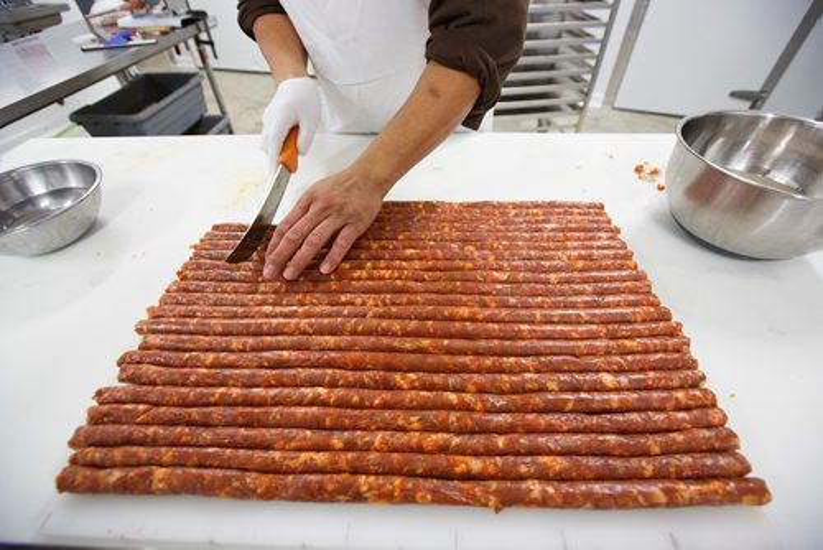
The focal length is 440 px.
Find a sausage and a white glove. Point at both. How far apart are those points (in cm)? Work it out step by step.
Sausage: pixel (413, 486), depth ≈ 42.6 cm
White glove: pixel (290, 116), depth ≈ 71.4 cm
Offset in the image plane ≈ 49.8 cm
Depth offset = 71.4 - 42.6 = 28.8 cm
Distance = sqrt(offset in the image plane^2 + depth offset^2) = sqrt(49.8^2 + 28.8^2) = 57.5 cm
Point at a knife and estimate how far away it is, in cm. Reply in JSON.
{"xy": [270, 200], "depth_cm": 63.5}
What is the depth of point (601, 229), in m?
0.66
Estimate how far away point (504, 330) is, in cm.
52.2
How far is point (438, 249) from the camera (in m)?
0.63
